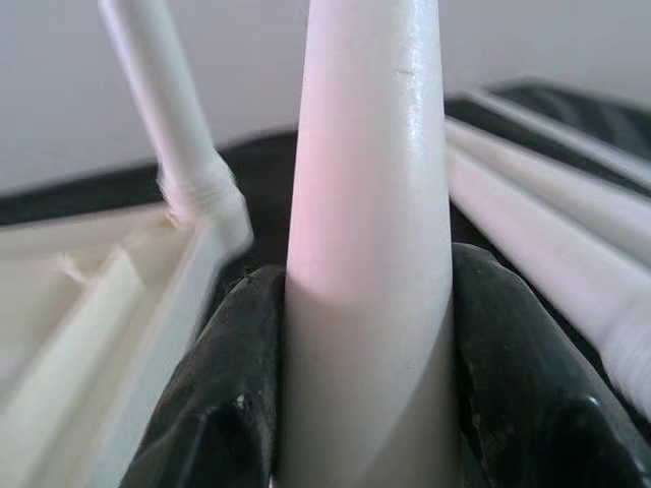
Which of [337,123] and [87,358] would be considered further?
[87,358]

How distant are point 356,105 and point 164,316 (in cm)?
13.7

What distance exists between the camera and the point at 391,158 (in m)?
0.074

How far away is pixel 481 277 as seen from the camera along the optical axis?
7.1 centimetres

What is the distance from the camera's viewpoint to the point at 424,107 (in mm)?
79

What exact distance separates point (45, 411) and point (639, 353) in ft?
0.598

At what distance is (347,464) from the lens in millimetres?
63

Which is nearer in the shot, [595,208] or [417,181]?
[417,181]

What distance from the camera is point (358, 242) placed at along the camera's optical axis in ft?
0.230

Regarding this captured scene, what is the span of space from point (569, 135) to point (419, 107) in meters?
0.347

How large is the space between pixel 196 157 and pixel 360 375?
0.213m

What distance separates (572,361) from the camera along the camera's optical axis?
0.056 m

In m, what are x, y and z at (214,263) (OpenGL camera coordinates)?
(-0.061, -0.014, -0.227)

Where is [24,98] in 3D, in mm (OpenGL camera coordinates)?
(-340, 159, -466)

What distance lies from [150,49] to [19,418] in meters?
0.186

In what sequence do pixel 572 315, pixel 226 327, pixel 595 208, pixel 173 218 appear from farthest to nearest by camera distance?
pixel 173 218 > pixel 595 208 > pixel 572 315 > pixel 226 327

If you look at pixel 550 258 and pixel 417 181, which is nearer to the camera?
pixel 417 181

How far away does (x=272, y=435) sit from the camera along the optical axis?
0.062 m

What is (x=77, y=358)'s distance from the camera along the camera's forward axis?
0.543ft

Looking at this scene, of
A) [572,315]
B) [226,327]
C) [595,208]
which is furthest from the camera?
[595,208]

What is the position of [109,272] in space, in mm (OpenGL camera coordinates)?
(-118, -19, -225)

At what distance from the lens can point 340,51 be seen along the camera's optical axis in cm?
8.1
